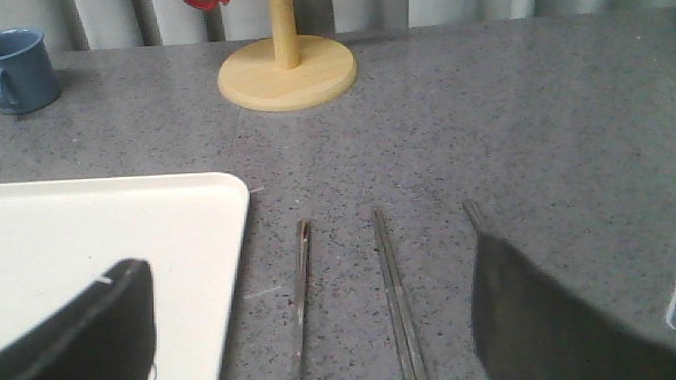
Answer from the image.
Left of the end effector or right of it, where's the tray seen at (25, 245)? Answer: left
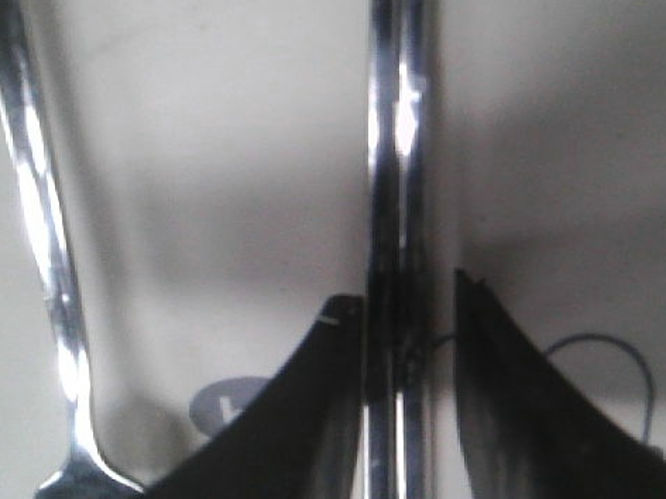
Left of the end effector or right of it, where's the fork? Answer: left
